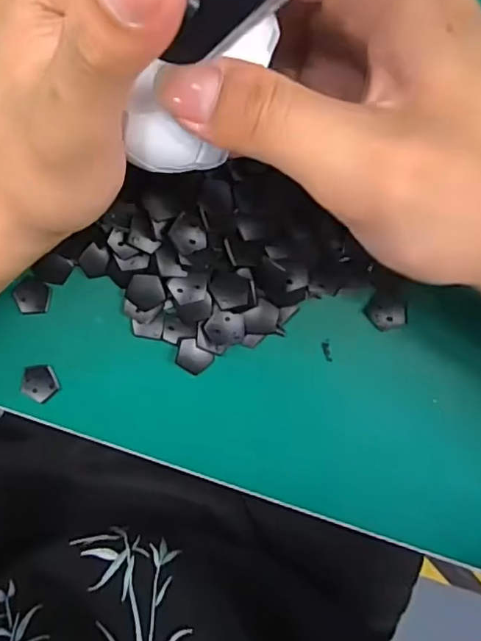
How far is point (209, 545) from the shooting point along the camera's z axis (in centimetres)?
35.2

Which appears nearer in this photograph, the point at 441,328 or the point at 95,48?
the point at 95,48

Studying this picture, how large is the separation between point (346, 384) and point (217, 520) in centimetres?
16.3

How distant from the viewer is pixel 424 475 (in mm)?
310

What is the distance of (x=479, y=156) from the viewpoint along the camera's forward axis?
13.6 cm

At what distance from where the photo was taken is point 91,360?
27.7 centimetres

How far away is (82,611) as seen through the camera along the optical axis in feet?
0.856

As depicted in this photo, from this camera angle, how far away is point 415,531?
31.3 cm

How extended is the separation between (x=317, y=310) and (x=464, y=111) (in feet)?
0.521

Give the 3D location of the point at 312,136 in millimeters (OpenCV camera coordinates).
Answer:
(16, -44, 132)

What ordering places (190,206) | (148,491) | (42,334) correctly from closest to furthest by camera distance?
(190,206)
(42,334)
(148,491)

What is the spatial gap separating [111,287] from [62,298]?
0.084 ft

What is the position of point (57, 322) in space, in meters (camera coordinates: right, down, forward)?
(-0.095, 0.000, 0.273)

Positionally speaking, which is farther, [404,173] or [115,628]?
[115,628]

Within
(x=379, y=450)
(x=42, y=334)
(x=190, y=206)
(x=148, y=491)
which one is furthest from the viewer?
(x=148, y=491)

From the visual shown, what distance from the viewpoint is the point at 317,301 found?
0.286 meters

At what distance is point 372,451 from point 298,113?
213 mm

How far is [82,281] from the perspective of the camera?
10.62 inches

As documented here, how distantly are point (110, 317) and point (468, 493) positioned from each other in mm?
194

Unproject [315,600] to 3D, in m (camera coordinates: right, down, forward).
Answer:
(0.034, 0.147, 0.335)

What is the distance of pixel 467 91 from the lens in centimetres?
13.5

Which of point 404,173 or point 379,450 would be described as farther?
point 379,450

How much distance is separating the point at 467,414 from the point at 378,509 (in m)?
0.064
